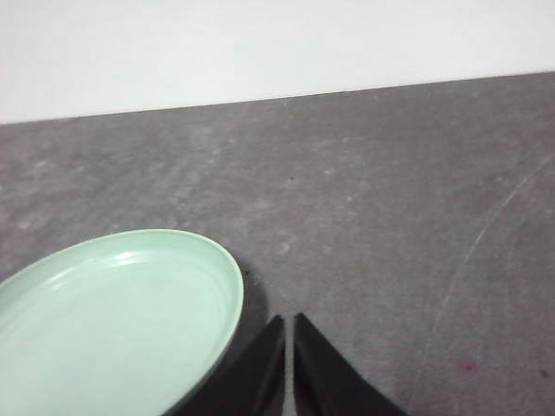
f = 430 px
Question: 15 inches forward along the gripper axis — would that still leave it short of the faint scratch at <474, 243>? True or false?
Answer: False.

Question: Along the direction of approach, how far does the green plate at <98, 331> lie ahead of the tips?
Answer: About 5.9 inches.

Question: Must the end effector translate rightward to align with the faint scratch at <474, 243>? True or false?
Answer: True.

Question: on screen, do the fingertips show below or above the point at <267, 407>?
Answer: In the picture, the fingertips are above the point at <267, 407>.

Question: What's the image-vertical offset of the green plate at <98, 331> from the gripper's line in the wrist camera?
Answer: Move 4.2 inches down.

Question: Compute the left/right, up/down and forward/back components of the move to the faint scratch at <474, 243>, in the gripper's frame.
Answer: The gripper should go 5.6 inches right, 2.4 inches down and 7.8 inches forward.

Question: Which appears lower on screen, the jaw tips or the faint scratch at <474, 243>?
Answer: The jaw tips are lower in the photo.

